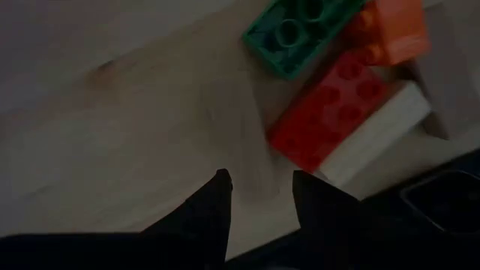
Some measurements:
Query: Would you say my fingertips are to the left of the red brick located at (331, 118)? Answer yes or no.
Result: Yes.
Query: Are the jaws located left of the green brick located at (300, 32) in this frame? Answer yes or no.
Result: Yes.
Query: Judging by the image, which way, down or up, should the green brick located at (300, 32) go to reach the red brick located at (331, 118)?
Result: Down.
Query: Would the gripper's fingertips be short of the red brick located at (331, 118) after a 5.4 centimeters push forward? Answer yes or no.
Result: No.
